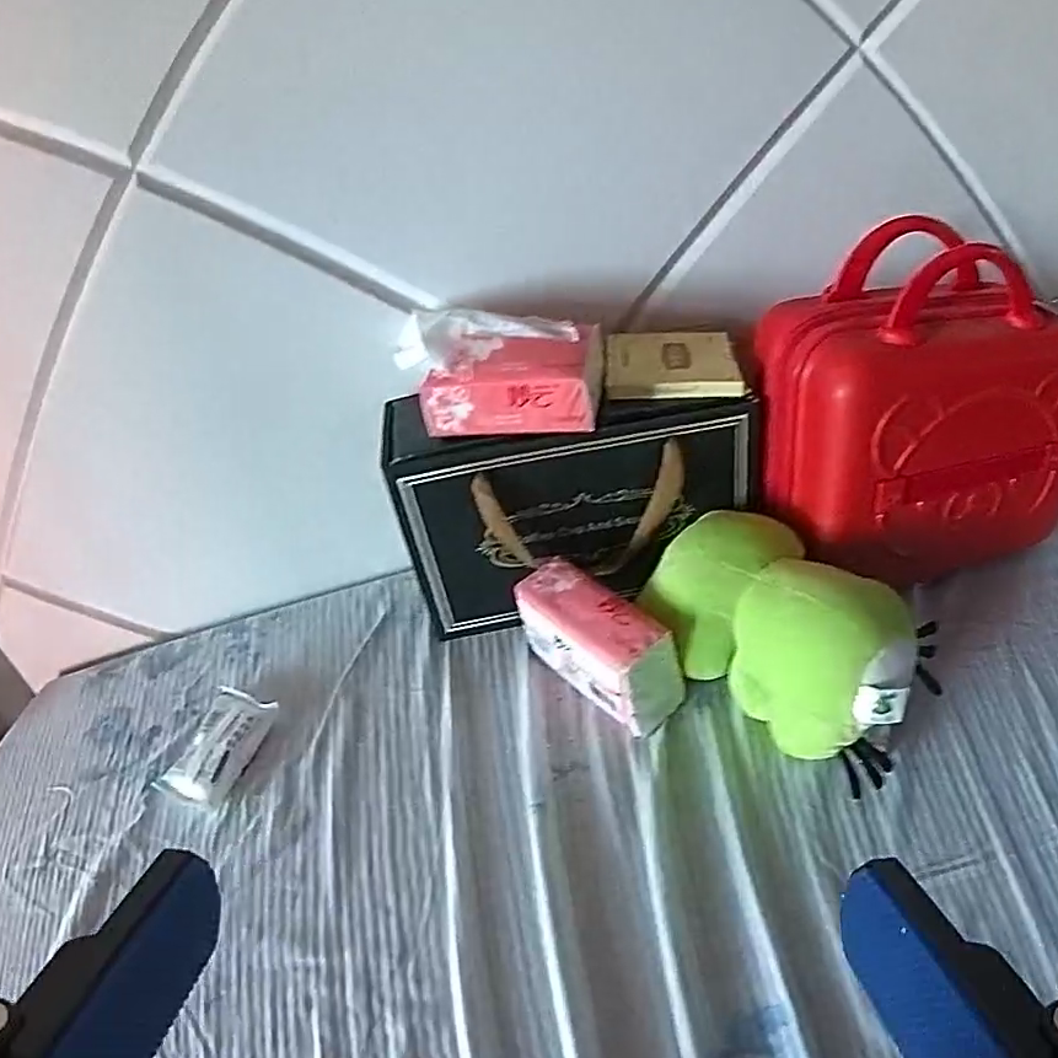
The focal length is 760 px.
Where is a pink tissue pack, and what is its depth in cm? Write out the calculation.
Pixel: (599, 646)
Edges: (522, 579), (679, 706)
Size in the image = sqrt((679 - 522)^2 + (706 - 579)^2) = 202 px
Physical size: about 14.6 cm
Depth = focal length * physical size / size in the image = 760 * 14.6 / 202 = 54.9 cm
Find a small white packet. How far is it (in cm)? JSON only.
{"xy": [224, 751], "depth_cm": 57.4}
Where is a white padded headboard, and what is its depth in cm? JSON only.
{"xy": [402, 118], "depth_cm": 45.4}
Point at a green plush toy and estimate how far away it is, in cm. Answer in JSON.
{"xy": [807, 634], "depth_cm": 45.8}
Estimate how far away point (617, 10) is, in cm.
41.6
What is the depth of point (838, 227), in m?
0.568
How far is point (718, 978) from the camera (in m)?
0.414
